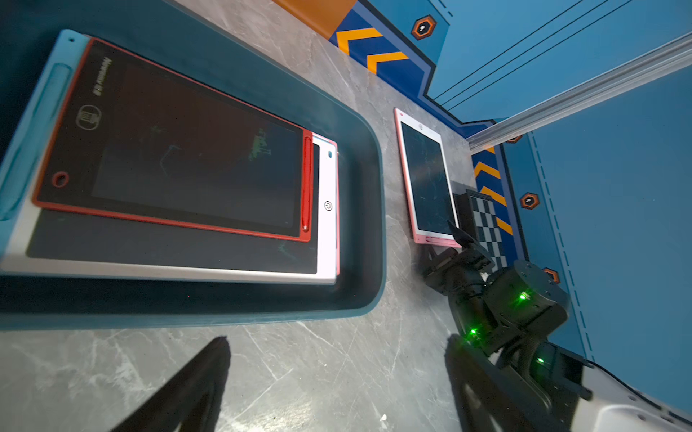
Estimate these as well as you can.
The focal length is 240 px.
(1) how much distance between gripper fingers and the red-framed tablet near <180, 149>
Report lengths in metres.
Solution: About 0.23 metres from the red-framed tablet near <180, 149>.
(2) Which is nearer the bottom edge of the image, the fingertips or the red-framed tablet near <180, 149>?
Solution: The fingertips are nearer the bottom of the image than the red-framed tablet near <180, 149>.
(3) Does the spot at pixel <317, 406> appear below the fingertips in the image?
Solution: Yes.
